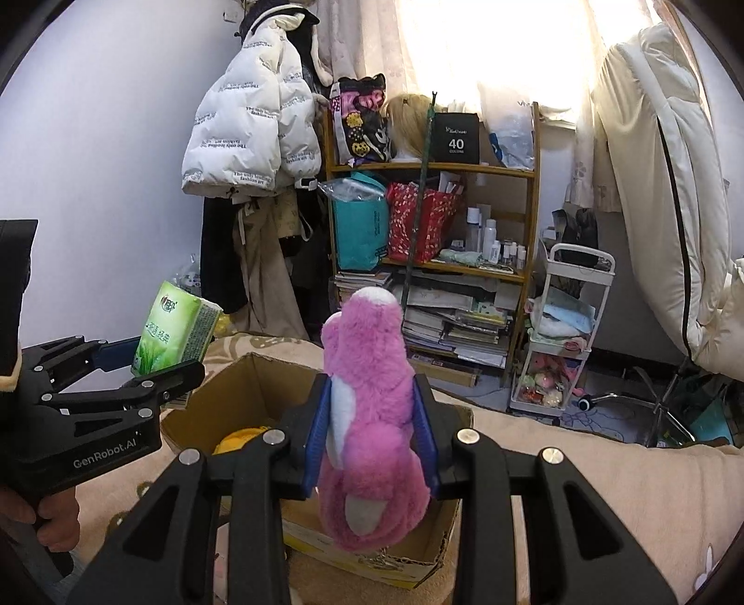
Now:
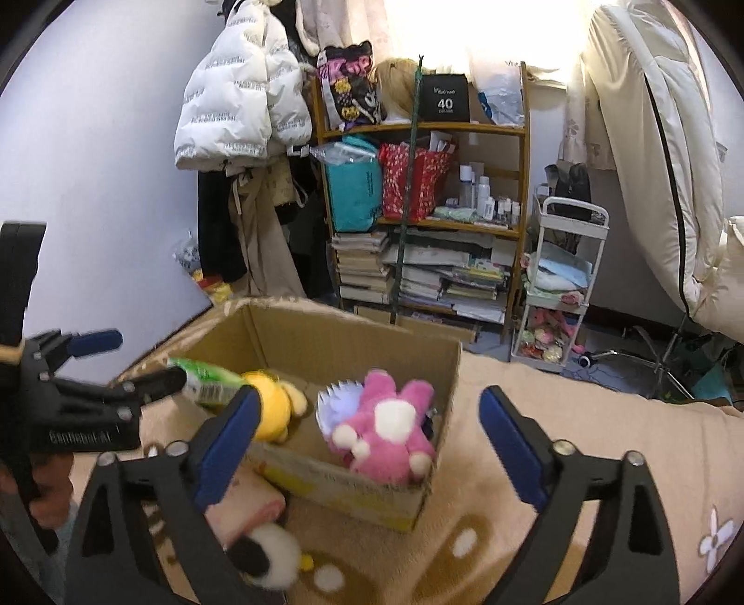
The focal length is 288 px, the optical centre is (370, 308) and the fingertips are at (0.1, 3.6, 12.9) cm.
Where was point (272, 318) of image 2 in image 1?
[276, 370]
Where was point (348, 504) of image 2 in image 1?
[352, 566]
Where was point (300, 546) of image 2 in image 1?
[302, 599]
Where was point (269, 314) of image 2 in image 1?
[273, 366]
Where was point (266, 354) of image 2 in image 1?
[268, 403]
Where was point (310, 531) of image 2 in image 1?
[312, 586]
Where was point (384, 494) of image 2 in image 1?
[395, 565]
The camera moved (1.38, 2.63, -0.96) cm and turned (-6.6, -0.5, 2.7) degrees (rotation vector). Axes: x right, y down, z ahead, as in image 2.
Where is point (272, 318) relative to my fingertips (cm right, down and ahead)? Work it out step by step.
Same point in image 1: (276, 370)
Lens distortion: too large to triangulate
Depth by eye ~ 30.8 cm
Right of the camera ~ -10.9 cm
Down from the camera ~ 1.1 cm
From the fingertips = (right, down, depth) - fingertips = (-10.9, 1.1, 30.8) - (0.1, 3.6, 12.9) = (-11.0, -2.5, 17.9) cm
Between the fingers? no
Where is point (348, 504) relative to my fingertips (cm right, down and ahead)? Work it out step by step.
Same point in image 1: (352, 566)
Lens distortion: too large to triangulate
Depth by eye ~ 18.1 cm
Right of the camera ~ -1.6 cm
Down from the camera ~ 14.8 cm
From the fingertips = (right, down, depth) - fingertips = (-1.6, 14.8, 18.1) - (0.1, 3.6, 12.9) = (-1.7, 11.2, 5.2) cm
Between the fingers? no
